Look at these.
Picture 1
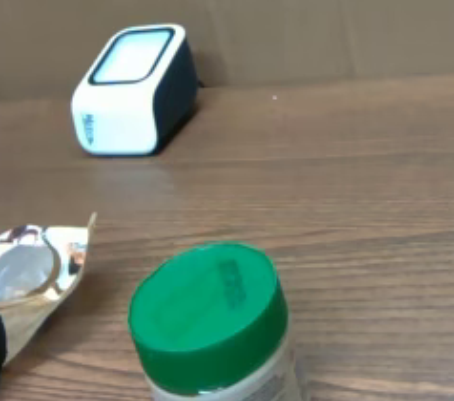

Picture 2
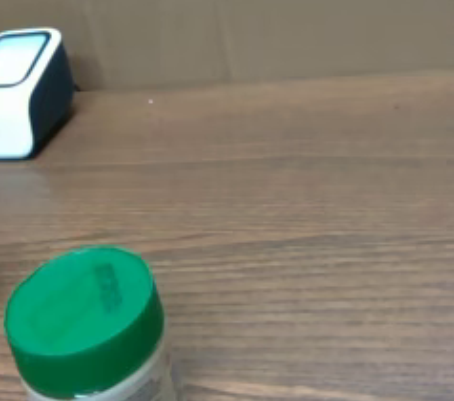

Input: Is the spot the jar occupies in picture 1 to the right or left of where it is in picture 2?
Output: Right
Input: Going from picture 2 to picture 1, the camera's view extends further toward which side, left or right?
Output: Left
